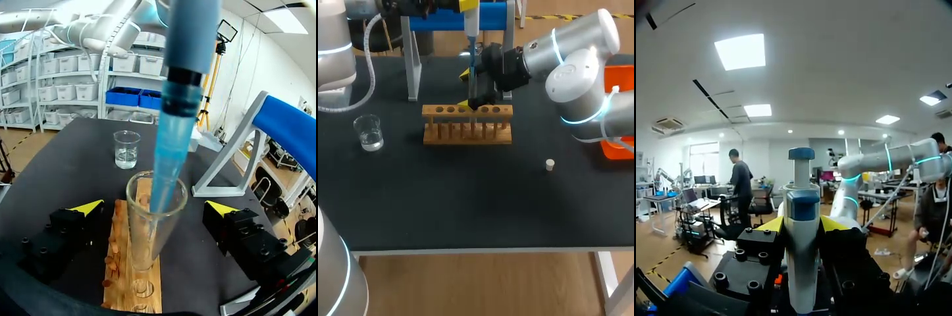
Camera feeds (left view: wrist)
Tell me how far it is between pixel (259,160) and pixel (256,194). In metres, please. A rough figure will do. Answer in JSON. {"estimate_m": 1.3}
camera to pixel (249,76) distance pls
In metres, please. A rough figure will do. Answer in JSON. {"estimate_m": 1.8}
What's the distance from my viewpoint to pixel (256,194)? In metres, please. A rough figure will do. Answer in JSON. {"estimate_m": 0.9}
